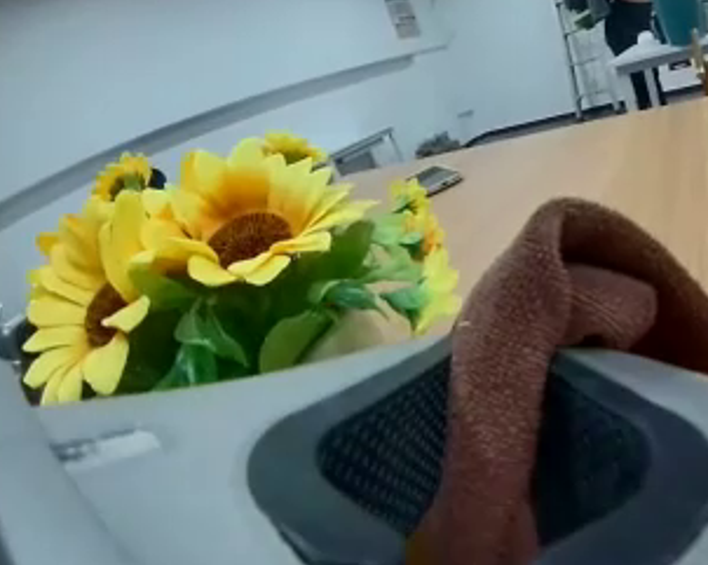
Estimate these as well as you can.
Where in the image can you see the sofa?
This image doesn't seem to have a sofa in it.
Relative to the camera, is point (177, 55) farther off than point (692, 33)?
Yep.
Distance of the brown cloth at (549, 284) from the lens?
Roughly 0.08 metres.
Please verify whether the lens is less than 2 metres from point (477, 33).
Nope.
